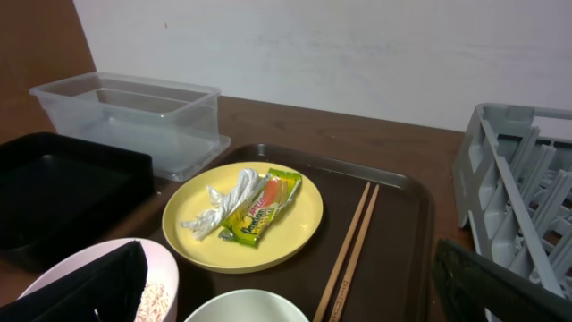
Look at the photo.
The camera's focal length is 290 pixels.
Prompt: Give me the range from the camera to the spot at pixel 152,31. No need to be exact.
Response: I'd say 0.75 metres.

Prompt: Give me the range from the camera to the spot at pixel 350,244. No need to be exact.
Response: I'd say 0.31 metres.

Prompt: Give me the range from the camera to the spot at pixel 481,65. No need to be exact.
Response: I'd say 0.48 metres.

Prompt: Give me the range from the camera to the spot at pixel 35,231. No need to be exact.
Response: I'd say 0.34 metres.

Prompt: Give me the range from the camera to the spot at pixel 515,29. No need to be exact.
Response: I'd say 0.44 metres.

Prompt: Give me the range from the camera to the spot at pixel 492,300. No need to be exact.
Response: I'd say 0.07 metres.

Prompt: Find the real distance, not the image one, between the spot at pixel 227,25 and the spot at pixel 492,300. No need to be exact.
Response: 0.69 metres

